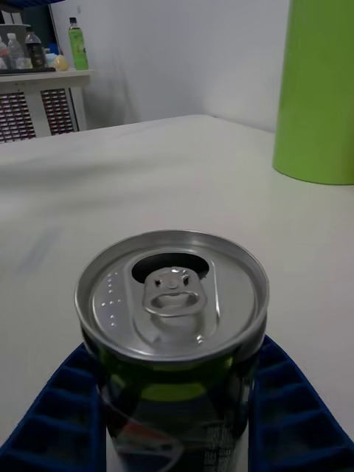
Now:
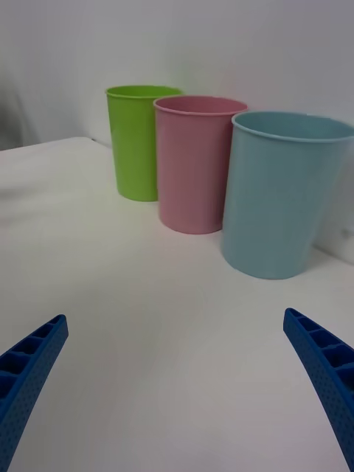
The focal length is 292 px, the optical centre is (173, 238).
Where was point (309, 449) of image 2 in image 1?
out of view
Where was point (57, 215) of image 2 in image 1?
[188, 198]
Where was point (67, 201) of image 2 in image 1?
[200, 180]
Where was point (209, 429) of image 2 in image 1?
out of view
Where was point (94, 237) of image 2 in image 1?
[266, 239]
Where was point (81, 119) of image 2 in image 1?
[202, 92]
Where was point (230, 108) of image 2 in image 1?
out of view
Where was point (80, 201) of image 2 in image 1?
[220, 181]
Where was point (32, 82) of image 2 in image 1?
[144, 62]
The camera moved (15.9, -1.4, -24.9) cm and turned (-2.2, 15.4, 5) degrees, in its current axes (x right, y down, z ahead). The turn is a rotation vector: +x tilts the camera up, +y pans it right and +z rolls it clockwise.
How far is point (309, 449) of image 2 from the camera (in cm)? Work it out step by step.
Same point in image 1: out of view, so can't triangulate
Estimated depth ≈ 26.6 cm
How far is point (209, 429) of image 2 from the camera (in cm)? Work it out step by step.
Same point in image 1: out of view, so can't triangulate
Estimated depth ≈ 27.8 cm
